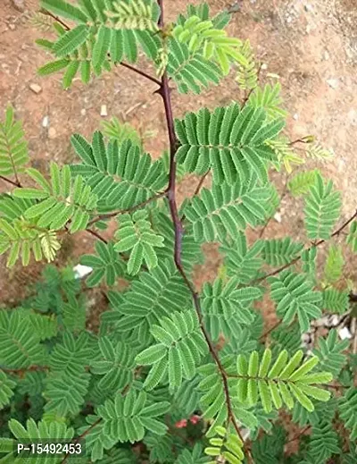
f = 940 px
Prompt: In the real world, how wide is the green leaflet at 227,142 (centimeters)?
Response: Around 7 cm across.

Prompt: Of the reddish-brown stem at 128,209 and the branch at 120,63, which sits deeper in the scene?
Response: I'd go with the reddish-brown stem.

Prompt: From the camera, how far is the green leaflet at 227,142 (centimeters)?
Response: I'd say 86 cm.

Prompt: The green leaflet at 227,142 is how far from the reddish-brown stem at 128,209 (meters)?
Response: ~0.12 m

